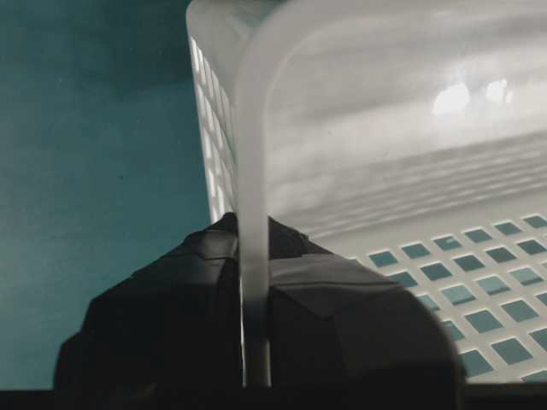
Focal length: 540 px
[INFO] farther one between the point at (388, 195) and the point at (26, 192): The point at (388, 195)
[INFO] more distant of the point at (22, 349) / the point at (37, 38): The point at (22, 349)
[INFO] straight-line distance the point at (193, 110) to the point at (415, 121): 10 centimeters
[INFO] estimated 3D distance, the point at (22, 349) to the point at (26, 192): 8 centimeters
[INFO] distance camera to the point at (74, 248): 23 centimeters
[INFO] camera-to-point at (193, 110) distance: 22 centimeters
[INFO] the point at (415, 121) z-depth: 24 centimeters
